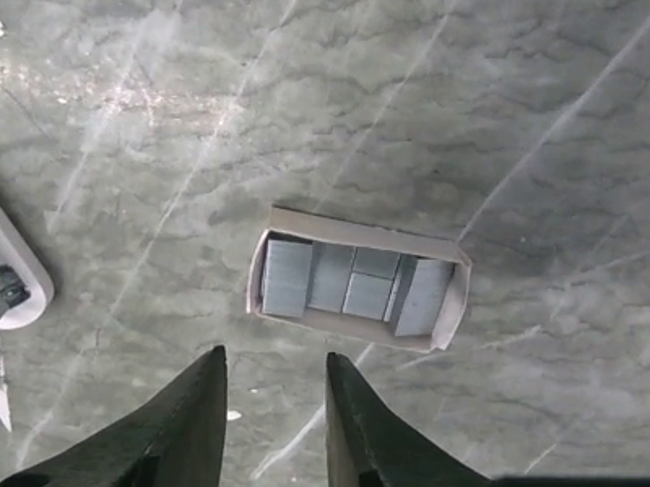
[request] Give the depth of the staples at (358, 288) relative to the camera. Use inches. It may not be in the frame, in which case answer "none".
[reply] about 7.4 in
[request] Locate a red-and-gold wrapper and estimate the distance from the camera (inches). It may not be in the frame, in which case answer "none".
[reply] none
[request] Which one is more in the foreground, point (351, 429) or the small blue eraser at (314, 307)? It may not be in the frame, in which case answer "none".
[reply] none
